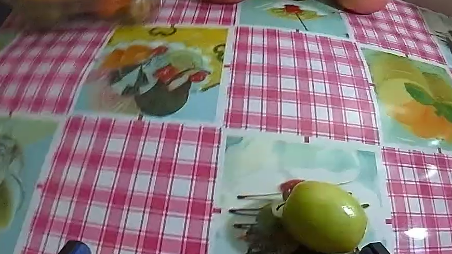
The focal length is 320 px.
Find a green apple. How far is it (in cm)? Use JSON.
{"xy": [323, 223], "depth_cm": 16.3}
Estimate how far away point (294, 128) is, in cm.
23.2
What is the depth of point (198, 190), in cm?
20.6
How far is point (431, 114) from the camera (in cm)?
24.6
